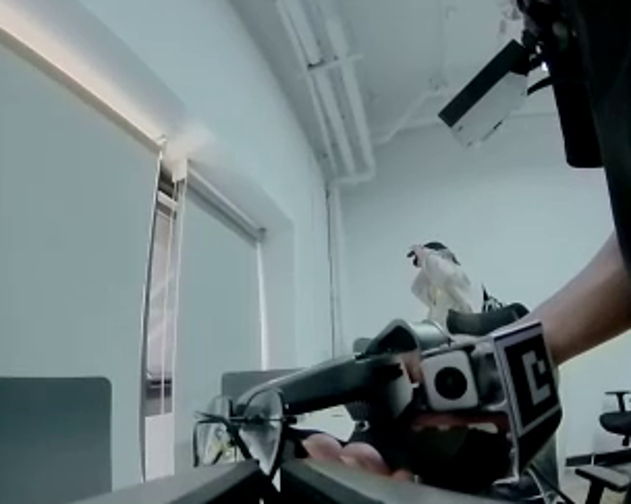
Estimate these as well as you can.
Does the surface at (366, 200) fall at a range of less than 1000 millimetres from the camera?
a: Yes
b: No
Answer: b
Camera-to-surface at (5, 210) range?
a: 1973 millimetres
b: 1200 millimetres
c: 729 millimetres
d: 443 millimetres
Answer: d
If I'm looking through this camera, how far away is the surface at (409, 135)?
a: 2980 millimetres
b: 1913 millimetres
Answer: a
What's the distance between the surface at (412, 115) and the surface at (542, 393)?
a: 1430 millimetres
b: 3004 millimetres
Answer: b
